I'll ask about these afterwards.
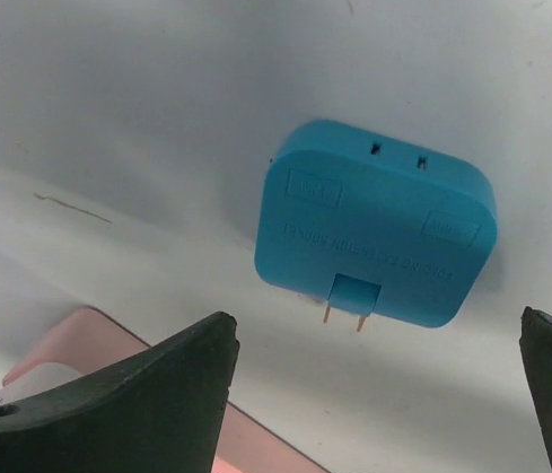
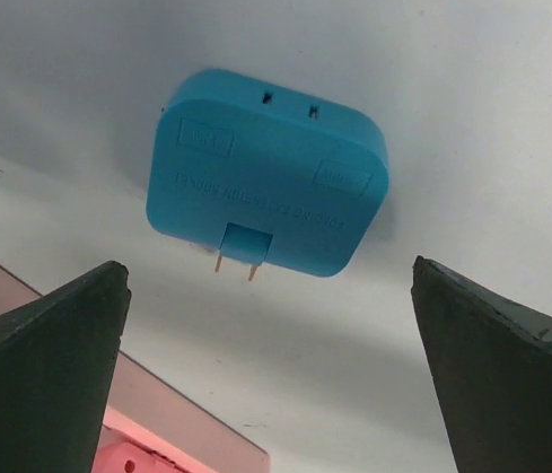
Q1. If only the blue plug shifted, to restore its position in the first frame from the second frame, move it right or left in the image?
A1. right

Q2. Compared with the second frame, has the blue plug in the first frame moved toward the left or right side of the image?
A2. right

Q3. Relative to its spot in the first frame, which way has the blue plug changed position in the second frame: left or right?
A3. left

